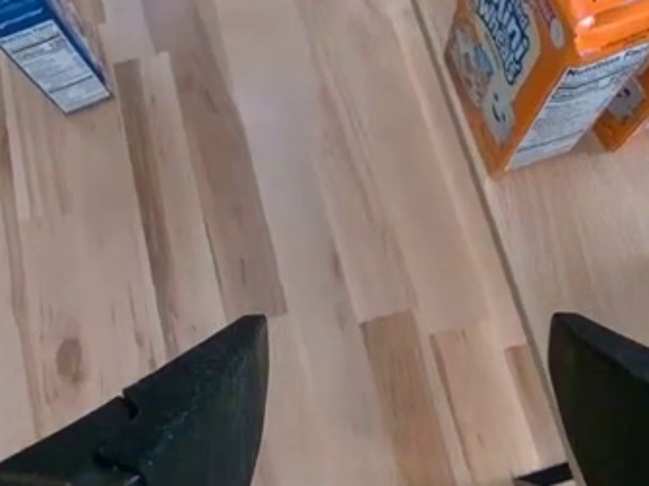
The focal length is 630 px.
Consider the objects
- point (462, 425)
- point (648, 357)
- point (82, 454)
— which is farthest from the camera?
point (462, 425)

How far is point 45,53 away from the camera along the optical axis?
0.421 metres

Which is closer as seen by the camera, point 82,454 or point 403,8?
point 82,454

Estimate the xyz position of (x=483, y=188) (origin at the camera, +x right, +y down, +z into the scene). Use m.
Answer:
(0.078, -0.027, 0.305)

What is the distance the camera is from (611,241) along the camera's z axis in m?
0.293

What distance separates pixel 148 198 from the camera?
470 mm

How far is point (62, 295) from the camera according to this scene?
0.453 metres

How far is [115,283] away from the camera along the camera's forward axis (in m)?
0.454

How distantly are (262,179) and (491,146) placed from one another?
21.8 centimetres

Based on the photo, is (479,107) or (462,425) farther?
(462,425)

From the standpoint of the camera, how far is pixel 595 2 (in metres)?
0.188

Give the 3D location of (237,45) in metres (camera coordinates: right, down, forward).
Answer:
(-0.069, -0.158, 0.502)

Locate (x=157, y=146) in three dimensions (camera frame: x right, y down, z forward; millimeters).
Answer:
(-125, -74, 481)

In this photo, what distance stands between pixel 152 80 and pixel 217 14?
0.252 ft

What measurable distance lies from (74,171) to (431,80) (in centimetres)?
28.0

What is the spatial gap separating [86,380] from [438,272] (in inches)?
9.97

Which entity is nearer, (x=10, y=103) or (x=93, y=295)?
(x=93, y=295)

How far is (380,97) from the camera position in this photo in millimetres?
484

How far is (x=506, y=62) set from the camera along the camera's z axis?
246 millimetres

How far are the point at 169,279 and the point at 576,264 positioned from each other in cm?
28.0

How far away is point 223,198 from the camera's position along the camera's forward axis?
467 mm

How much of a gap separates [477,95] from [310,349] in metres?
0.219

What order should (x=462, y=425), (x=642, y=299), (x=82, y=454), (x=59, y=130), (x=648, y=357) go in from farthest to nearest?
1. (x=59, y=130)
2. (x=462, y=425)
3. (x=642, y=299)
4. (x=648, y=357)
5. (x=82, y=454)
